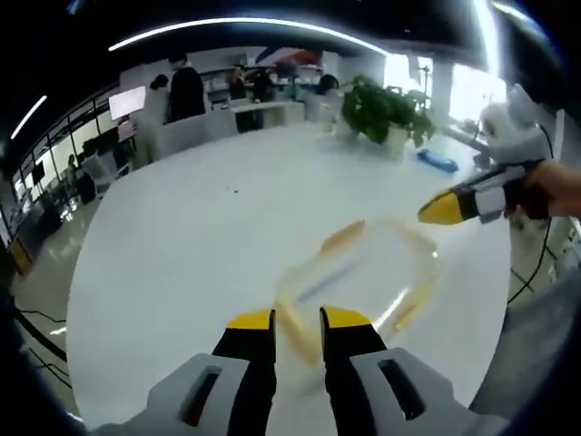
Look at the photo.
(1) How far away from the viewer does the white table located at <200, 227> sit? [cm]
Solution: Estimated at 33.1 cm.
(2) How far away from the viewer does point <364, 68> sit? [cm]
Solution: Estimated at 378.3 cm.
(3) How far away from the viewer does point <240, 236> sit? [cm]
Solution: Estimated at 31.0 cm.
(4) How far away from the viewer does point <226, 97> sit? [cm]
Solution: Estimated at 369.2 cm.
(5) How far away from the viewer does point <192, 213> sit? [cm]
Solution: Estimated at 36.8 cm.
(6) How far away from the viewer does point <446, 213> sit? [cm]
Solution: Estimated at 14.4 cm.
